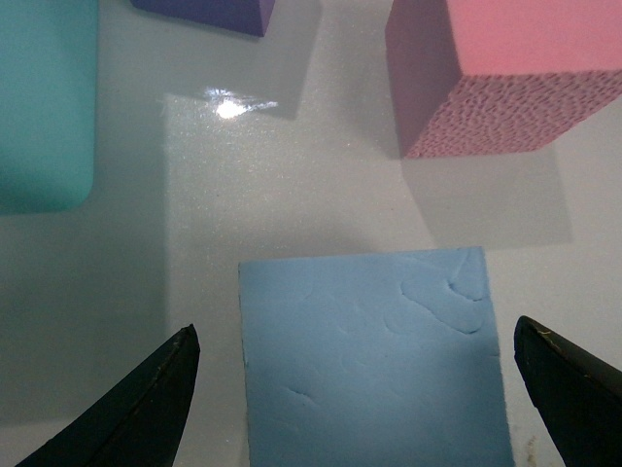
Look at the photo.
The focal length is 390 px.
### how far is the hand from the blue block @ <372, 349> at the finger tips
[centimetres] Reply in plain English.
Measured from the fingertips, the blue block @ <372, 349> is 1.5 centimetres away.

